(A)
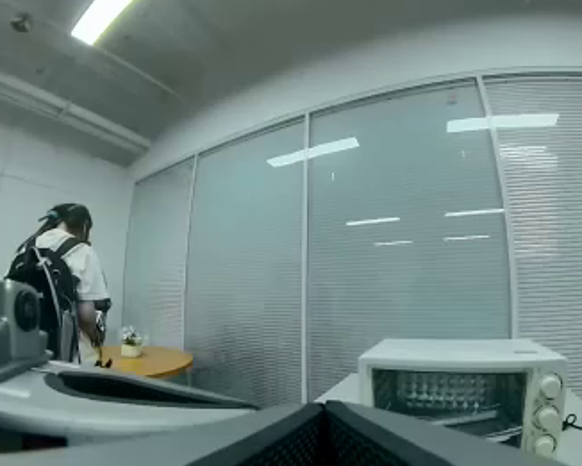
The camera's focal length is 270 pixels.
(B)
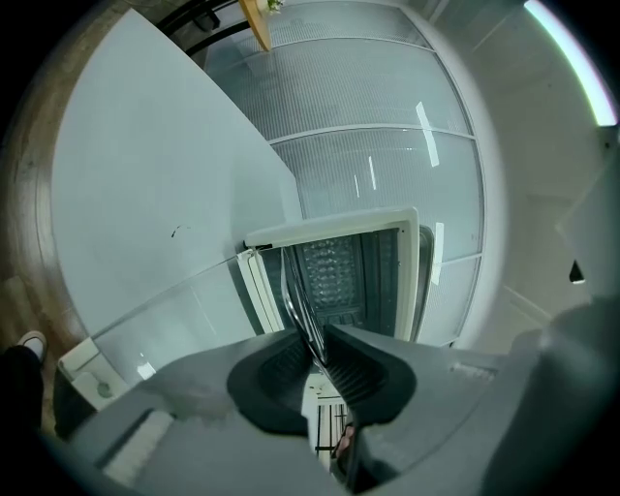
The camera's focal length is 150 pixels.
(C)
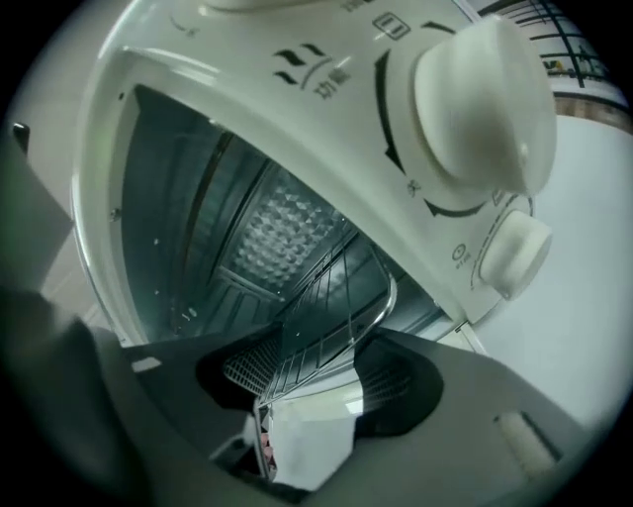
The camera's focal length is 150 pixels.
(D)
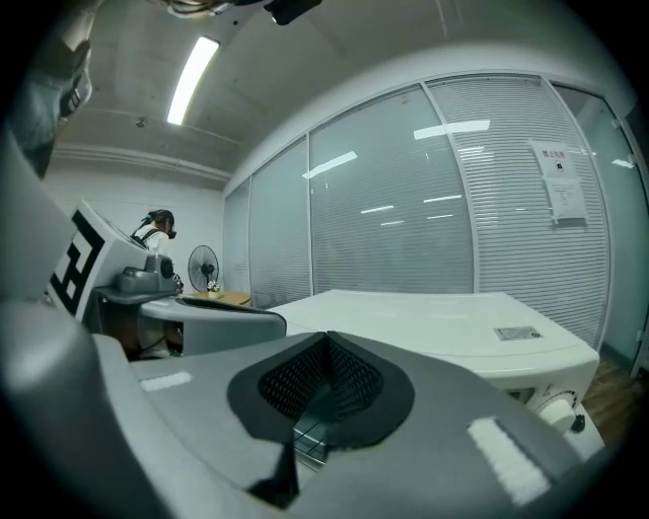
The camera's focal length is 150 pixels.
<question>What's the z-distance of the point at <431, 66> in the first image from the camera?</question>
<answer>1.40m</answer>
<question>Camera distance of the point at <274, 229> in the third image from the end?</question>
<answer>0.19m</answer>
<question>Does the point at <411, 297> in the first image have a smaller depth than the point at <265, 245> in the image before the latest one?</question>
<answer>no</answer>
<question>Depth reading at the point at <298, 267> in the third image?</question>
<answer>0.34m</answer>
